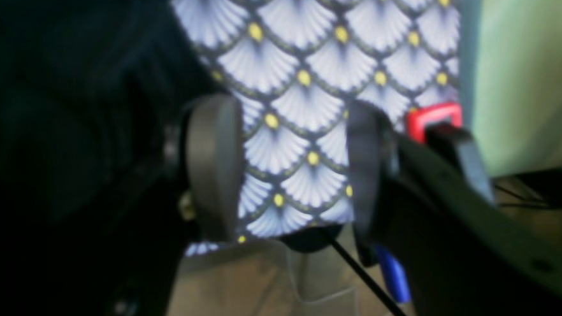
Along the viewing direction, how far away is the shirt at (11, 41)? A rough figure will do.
It's about 12 cm away.
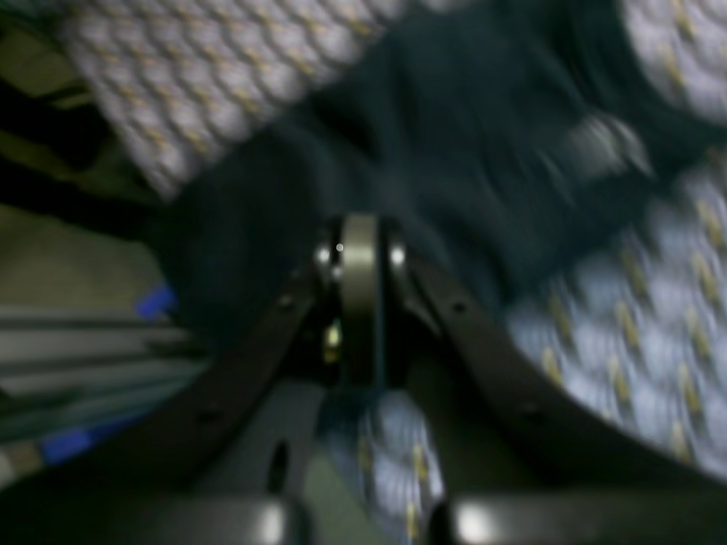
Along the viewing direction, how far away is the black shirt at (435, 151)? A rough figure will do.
It's about 22 cm away.
